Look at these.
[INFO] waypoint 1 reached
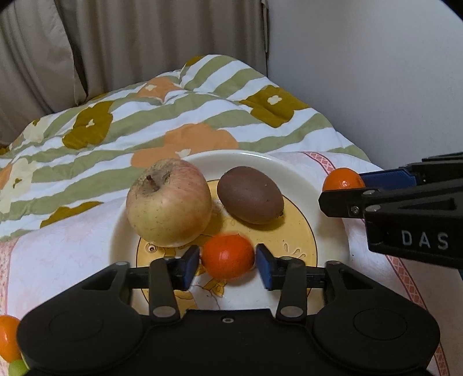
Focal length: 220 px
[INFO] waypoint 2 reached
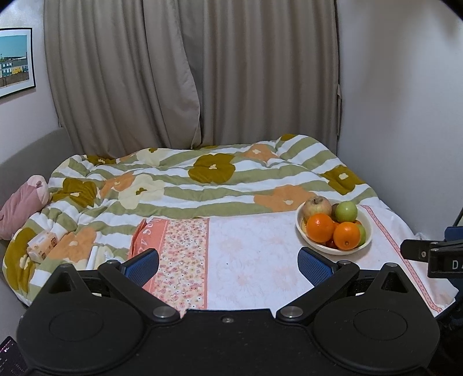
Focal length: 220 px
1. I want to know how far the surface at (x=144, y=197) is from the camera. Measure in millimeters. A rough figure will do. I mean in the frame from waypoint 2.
1002
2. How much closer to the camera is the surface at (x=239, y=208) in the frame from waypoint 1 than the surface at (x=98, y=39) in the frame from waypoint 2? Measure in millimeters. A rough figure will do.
795
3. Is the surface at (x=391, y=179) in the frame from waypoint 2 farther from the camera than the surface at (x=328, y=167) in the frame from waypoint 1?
Yes
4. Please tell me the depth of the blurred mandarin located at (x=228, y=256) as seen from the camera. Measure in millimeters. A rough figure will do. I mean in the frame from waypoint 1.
143
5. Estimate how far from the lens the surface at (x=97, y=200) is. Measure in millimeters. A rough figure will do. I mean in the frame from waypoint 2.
1019
